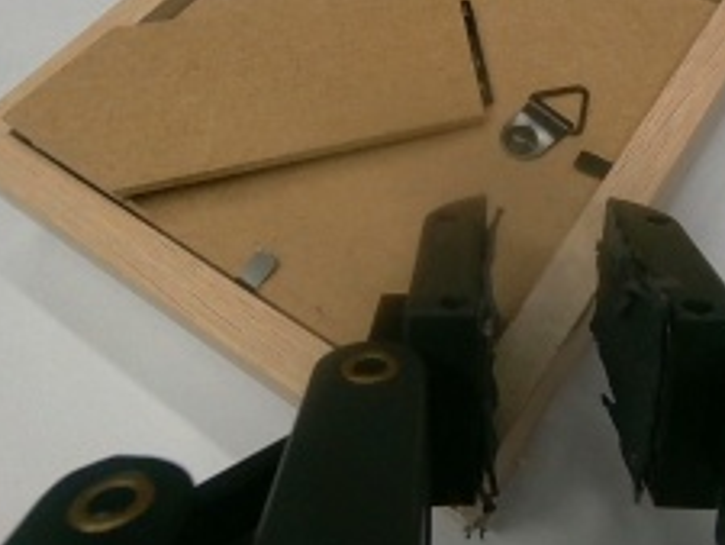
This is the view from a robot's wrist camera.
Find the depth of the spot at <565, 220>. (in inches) Around 4.4in.
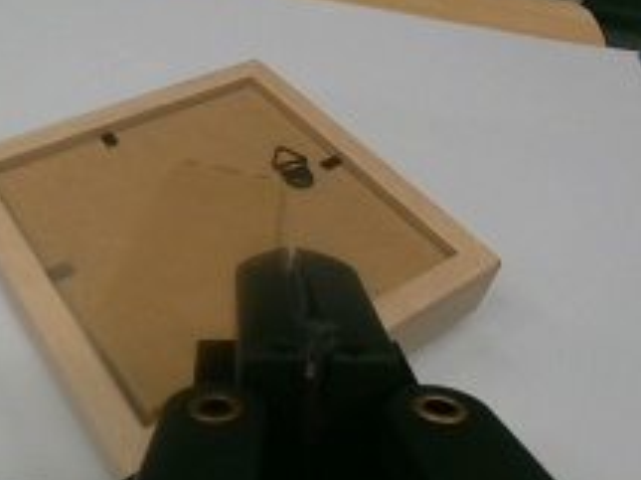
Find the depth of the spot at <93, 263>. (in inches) Around 6.8in.
